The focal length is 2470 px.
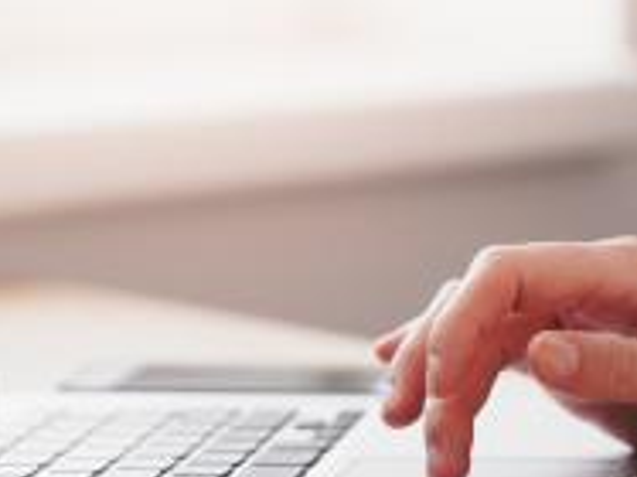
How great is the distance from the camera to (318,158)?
153 centimetres

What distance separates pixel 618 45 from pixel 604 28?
0.02 meters

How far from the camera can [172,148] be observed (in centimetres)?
148

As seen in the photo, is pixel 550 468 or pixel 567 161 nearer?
pixel 550 468

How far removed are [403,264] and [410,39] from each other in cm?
29

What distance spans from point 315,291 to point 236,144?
0.14 meters

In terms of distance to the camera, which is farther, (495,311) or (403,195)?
(403,195)

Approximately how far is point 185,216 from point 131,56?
33cm

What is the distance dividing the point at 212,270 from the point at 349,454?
69 cm

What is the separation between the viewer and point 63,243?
4.91 ft

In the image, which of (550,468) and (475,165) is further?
(475,165)

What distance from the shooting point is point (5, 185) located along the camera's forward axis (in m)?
1.44

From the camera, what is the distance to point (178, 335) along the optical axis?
126 cm

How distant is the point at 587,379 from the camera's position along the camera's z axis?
793mm

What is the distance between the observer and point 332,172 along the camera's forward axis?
60.6 inches

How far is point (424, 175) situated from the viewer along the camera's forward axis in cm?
160

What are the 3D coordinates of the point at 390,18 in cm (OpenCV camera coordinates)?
(5, -17, 186)

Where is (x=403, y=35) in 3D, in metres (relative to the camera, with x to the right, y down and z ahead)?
(0.06, -0.15, 1.85)

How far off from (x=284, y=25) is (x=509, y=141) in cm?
35

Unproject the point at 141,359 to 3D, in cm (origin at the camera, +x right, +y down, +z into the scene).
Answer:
(-8, 6, 115)

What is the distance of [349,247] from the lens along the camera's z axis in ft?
5.22
